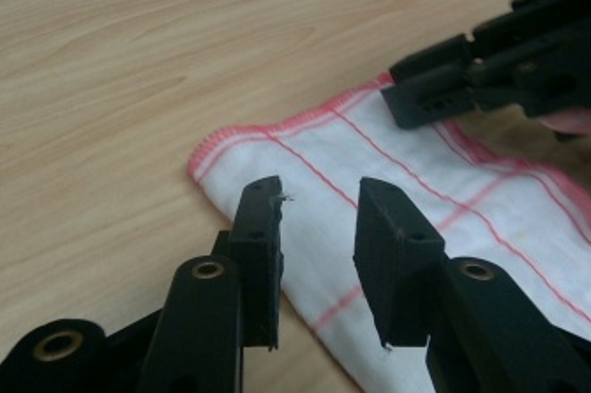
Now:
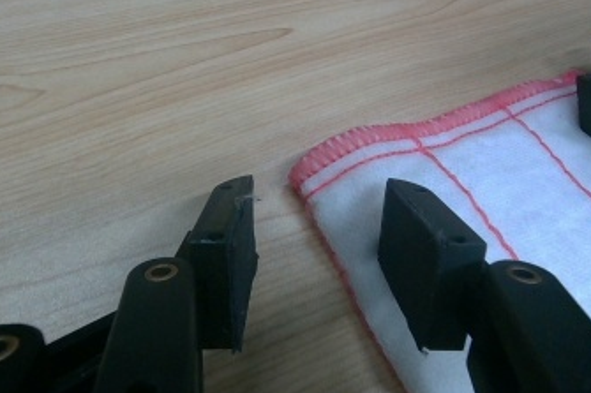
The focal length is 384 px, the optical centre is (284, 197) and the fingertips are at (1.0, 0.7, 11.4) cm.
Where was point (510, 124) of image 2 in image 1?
[336, 120]
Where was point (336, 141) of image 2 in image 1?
[206, 140]
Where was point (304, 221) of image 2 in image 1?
[200, 196]
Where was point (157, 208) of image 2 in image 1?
[102, 204]
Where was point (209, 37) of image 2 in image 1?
[126, 92]
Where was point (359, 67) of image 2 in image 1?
[235, 94]
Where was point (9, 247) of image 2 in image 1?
[3, 242]
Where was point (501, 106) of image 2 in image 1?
[330, 108]
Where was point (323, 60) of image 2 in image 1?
[209, 93]
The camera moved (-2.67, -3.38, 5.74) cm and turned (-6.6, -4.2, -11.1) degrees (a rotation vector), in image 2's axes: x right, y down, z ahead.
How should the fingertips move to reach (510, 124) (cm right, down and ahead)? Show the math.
Match in image 1: (336, 120)
Lens distortion: small
Without the rotation = (336, 120) rotated by (6.6, 4.2, 11.1) degrees = (386, 86)
Parallax in x = 386 − 510 = -124 px
Pixels from centre = 386 − 284 = 102 px
Depth = (focal length × move right − pixels from centre × move ahead) ÷ parallax = (384 × (-2.67) − 102 × 5.74) ÷ (-124) = (-1025.28 − 585.48) ÷ (-124) = -1610.76 ÷ (-124) = 13.0 cm
Right of the camera = (x − centre x) × depth ÷ focal length = (510 − 284) × 13.0 ÷ 384 = 7.7 cm
Down from the camera = (y − centre y) × depth ÷ focal length = (124 − 197) × 13.0 ÷ 384 = -2.5 cm
Offset = (right, down, depth) − fingertips = (7.7, -2.5, 13.0) − (1.0, 0.7, 11.4) = (6.7, -3.2, 1.6) cm
Between the fingers? no
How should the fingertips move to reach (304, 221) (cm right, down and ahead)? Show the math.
Match in image 1: (200, 196)
Lens distortion: small
Without the rotation = (200, 196) rotated by (6.6, 4.2, 11.1) degrees = (234, 139)
Parallax in y = 139 − 221 = -82 px
Pixels from centre = 139 − 197 = -58 px
Depth = (focal length × move down − pixels from centre × move ahead) ÷ parallax = (384 × (-3.38) − (-58) × 5.74) ÷ (-82) = (-1297.92 − (-332.92)) ÷ (-82) = -965 ÷ (-82) = 11.8 cm
Right of the camera = (x − centre x) × depth ÷ focal length = (304 − 284) × 11.8 ÷ 384 = 0.6 cm
Down from the camera = (y − centre y) × depth ÷ focal length = (221 − 197) × 11.8 ÷ 384 = 0.7 cm
Offset = (right, down, depth) − fingertips = (0.6, 0.7, 11.8) − (1.0, 0.7, 11.4) = (-0.4, 0.0, 0.4) cm
Between the fingers? yes
